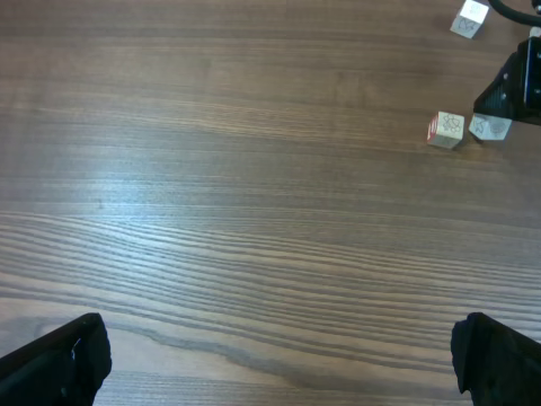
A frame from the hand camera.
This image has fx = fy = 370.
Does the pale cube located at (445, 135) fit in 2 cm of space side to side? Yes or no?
No
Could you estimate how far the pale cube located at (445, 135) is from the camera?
0.410 m
